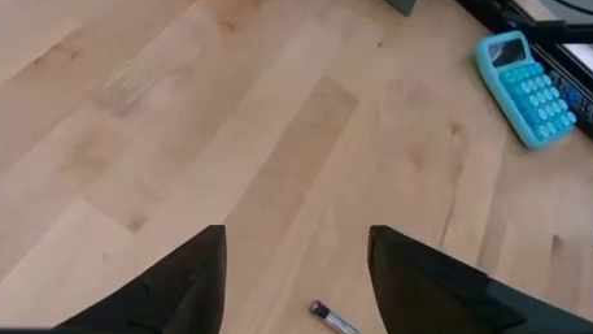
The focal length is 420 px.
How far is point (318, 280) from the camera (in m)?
0.341
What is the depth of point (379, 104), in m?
0.449
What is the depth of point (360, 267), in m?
0.362
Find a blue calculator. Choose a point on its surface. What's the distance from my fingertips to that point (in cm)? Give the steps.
Where the fingertips would meet: pixel (300, 245), depth ≈ 11.0 cm
Blue calculator: pixel (527, 89), depth ≈ 53.4 cm
Ahead = object depth − fingertip depth = 53.4 − 11.0 = 42.4 cm
Right of the fingertips ≈ 33.0 cm
Down from the fingertips ≈ -12.5 cm
Total distance = √(ahead² + right² + down²) = √(42.4² + 33.0² + (-12.5)²) = 55.2 cm
